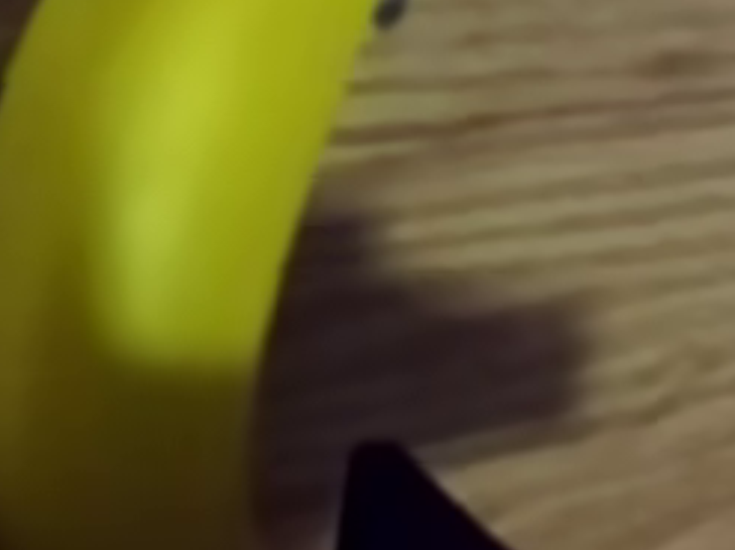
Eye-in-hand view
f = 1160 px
The difference in camera distance, the point at (319, 260) minus the banana at (147, 269), is 5 centimeters.
The difference in camera distance, the point at (525, 405) minus the point at (159, 25), is 7 centimeters.
The depth of the point at (489, 304) is 16 centimeters.
